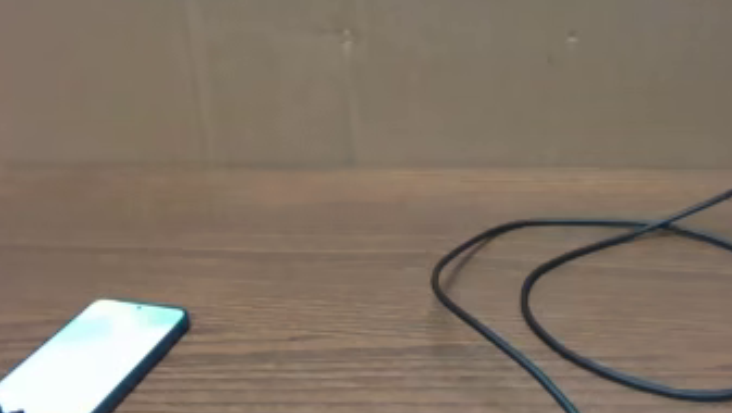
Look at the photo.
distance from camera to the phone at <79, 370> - 16.1 inches
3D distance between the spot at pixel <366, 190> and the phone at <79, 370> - 11.2 inches
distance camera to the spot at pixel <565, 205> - 21.9 inches
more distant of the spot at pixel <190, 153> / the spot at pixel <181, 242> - the spot at pixel <190, 153>
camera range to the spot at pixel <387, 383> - 15.2 inches
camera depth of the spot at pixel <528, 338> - 16.2 inches
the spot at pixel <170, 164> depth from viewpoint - 27.9 inches
